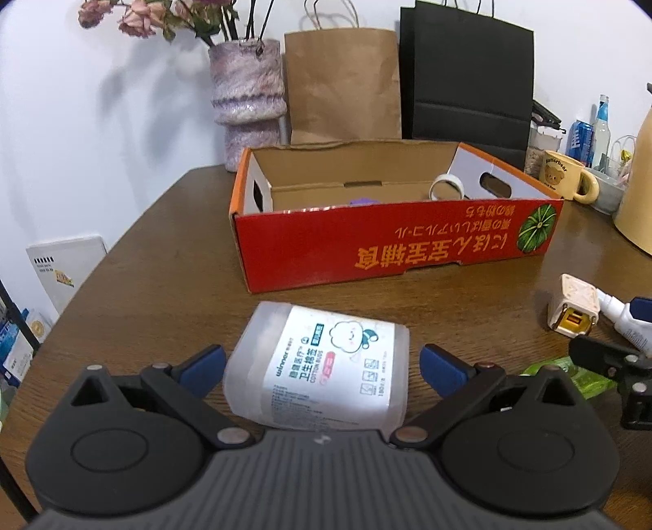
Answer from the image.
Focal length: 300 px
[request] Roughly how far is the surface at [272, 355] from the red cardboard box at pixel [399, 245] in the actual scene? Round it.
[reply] That's roughly 14 cm.
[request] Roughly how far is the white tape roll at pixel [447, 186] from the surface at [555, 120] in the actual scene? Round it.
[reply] That's roughly 40 cm.
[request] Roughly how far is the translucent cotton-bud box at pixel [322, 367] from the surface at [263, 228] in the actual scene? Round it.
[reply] That's roughly 11 cm.
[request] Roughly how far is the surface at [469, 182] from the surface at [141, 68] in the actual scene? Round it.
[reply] That's roughly 69 cm.
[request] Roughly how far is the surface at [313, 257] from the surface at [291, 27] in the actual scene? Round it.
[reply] That's roughly 51 cm.
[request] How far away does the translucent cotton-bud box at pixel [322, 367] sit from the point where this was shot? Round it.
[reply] Estimated at 13 cm.
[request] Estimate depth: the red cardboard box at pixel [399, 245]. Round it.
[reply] About 24 cm.
